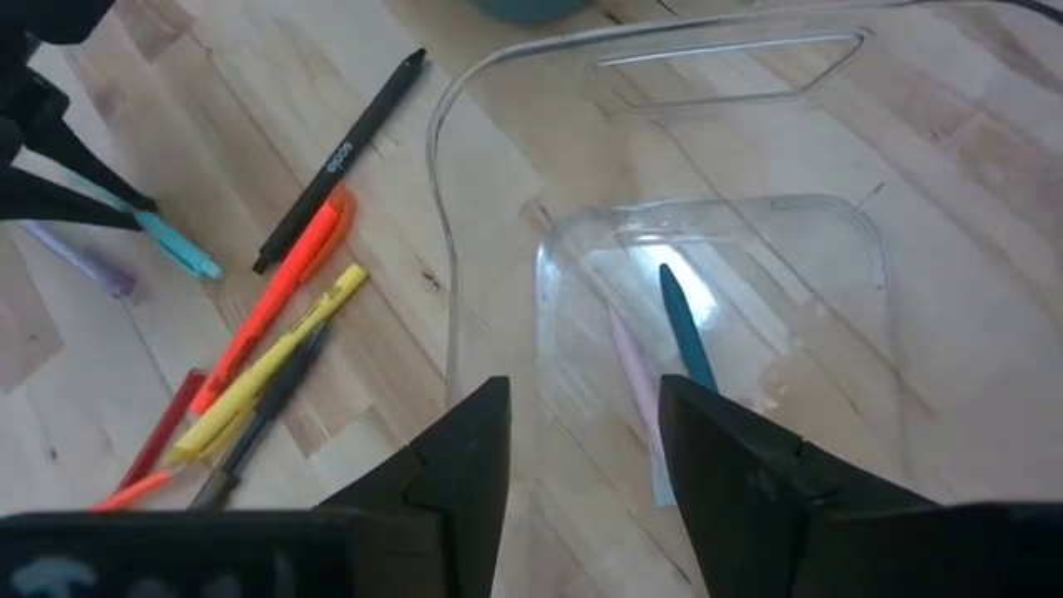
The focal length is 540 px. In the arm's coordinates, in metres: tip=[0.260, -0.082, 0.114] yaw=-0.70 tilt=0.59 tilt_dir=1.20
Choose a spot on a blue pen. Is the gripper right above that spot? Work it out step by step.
Blue pen: pixel (681, 318)
Going straight down, the gripper lands at: (621, 404)
Gap right in the image ≈ 0.027 m
Gap up in the image ≈ 0.036 m
Image right, in the arm's axes = (cos(yaw), sin(yaw)) = (cos(-0.70), sin(-0.70)) = (0.765, -0.644)
Image up, in the arm's axes = (-sin(yaw), cos(yaw)) = (0.644, 0.765)
Move = gap right × image right + gap up × image up = 0.027 × (0.765, -0.644) + 0.036 × (0.644, 0.765) = (0.044, 0.010) m
Goal = tip + move = (0.260, -0.082) + (0.044, 0.010) = (0.304, -0.072) m
Length of the move = √(0.044² + 0.010²) = 0.045 m
Lined up (within 0.02 m)? 0.045 ≥ 0.02, so no
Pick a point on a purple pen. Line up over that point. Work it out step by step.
Purple pen: pixel (87, 259)
Going straight down, the gripper lands at: (621, 404)
Gap right in the image ≈ -0.300 m
Gap up in the image ≈ 0.080 m
Image right, in the arm's axes = (cos(yaw), sin(yaw)) = (cos(-0.70), sin(-0.70)) = (0.765, -0.644)
Image up, in the arm's axes = (-sin(yaw), cos(yaw)) = (0.644, 0.765)
Move = gap right × image right + gap up × image up = -0.300 × (0.765, -0.644) + 0.080 × (0.644, 0.765) = (-0.178, 0.254) m
Goal = tip + move = (0.260, -0.082) + (-0.178, 0.254) = (0.082, 0.172) m
Length of the move = √((-0.178)² + 0.254²) = 0.310 m
Lined up to begin with (within 0.02 m)? 0.310 ≥ 0.02, so no
